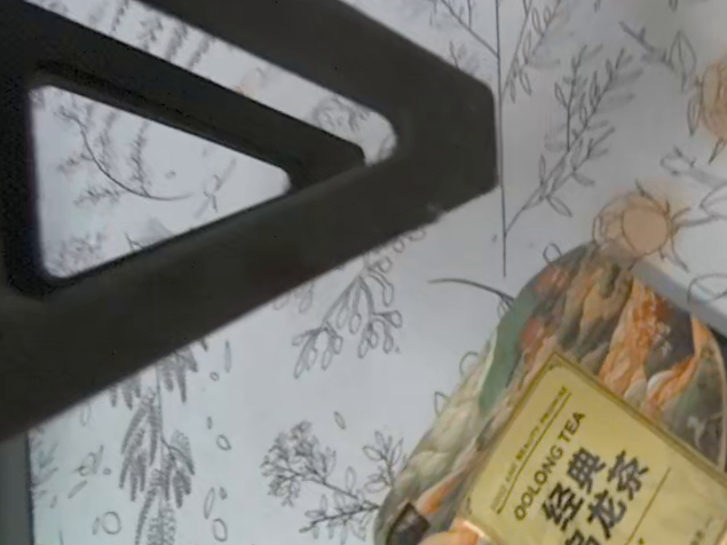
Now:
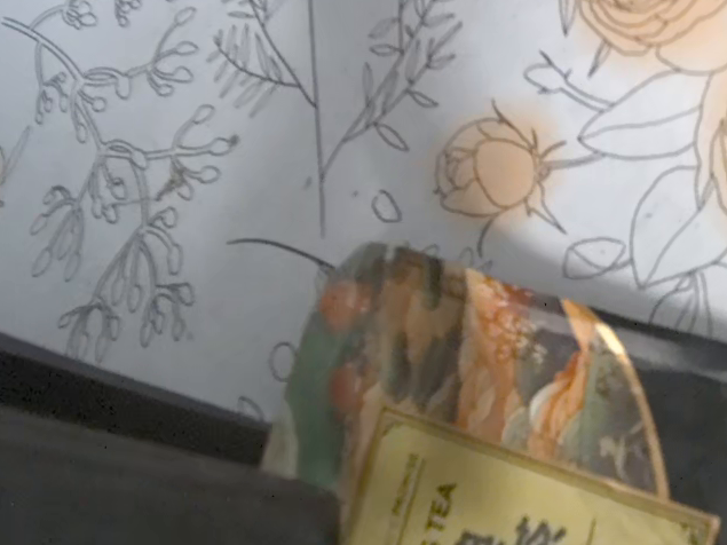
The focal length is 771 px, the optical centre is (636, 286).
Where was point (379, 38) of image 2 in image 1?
[552, 138]
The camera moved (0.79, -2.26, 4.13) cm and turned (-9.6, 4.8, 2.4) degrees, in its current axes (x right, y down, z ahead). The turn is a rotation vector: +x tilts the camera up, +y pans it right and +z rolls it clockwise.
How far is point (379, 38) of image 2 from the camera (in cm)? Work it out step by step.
In image 1: (552, 138)
Lens distortion: small, but non-square pixels can throw off triangulation
Depth ≈ 14.0 cm
